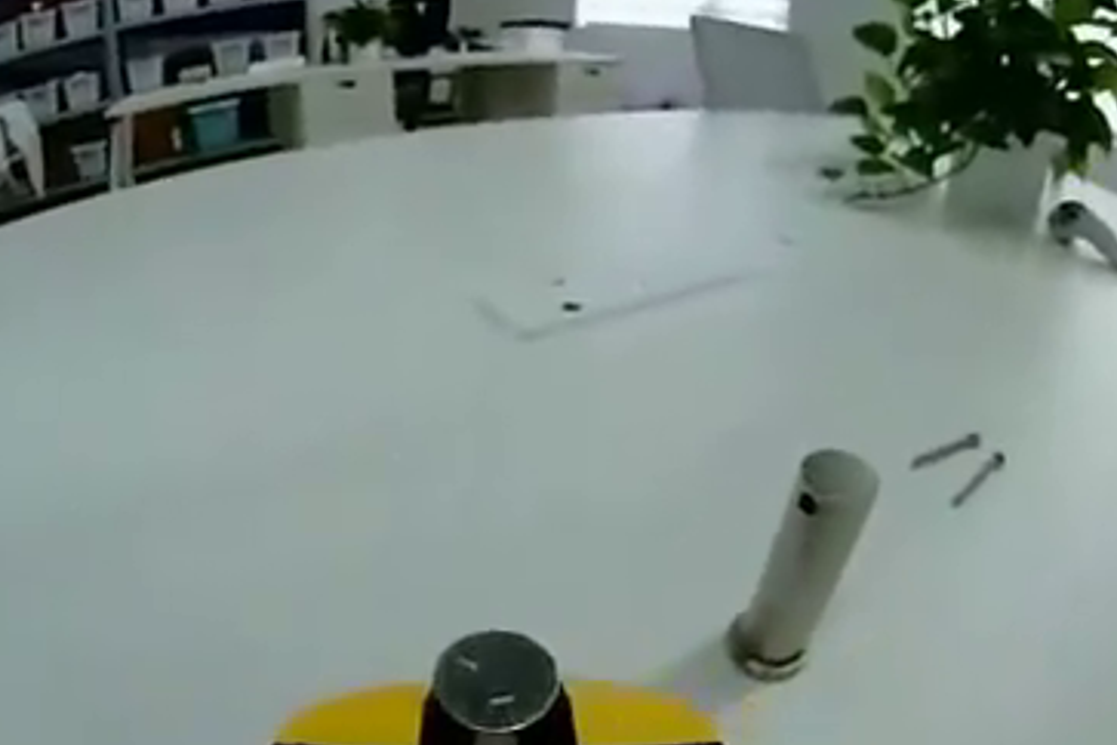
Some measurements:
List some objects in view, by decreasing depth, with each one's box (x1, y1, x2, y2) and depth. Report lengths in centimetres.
- white storage bin: [212, 37, 252, 77]; 396.6 cm
- white storage bin: [126, 55, 163, 92]; 378.2 cm
- white storage bin: [62, 71, 102, 114]; 363.9 cm
- white chair: [689, 15, 825, 114]; 115.7 cm

